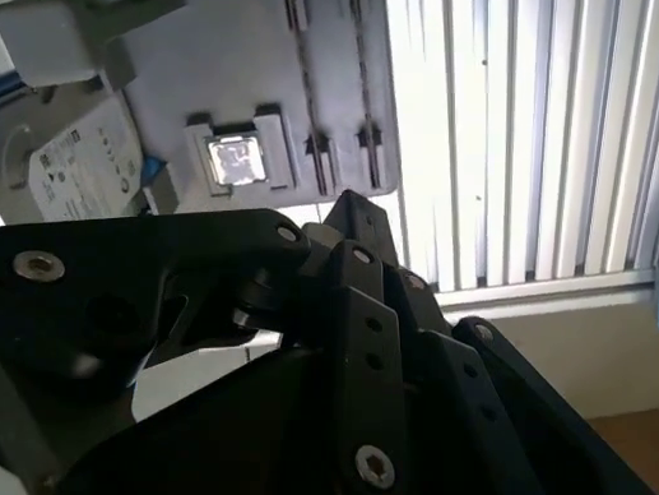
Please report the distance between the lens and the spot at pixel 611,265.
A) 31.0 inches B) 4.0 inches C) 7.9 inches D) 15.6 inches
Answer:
D)
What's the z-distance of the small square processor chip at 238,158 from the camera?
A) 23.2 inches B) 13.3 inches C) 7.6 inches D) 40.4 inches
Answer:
B)
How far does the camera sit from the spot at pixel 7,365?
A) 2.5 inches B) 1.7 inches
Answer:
A)
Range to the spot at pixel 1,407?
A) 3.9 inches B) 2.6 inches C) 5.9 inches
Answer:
B)
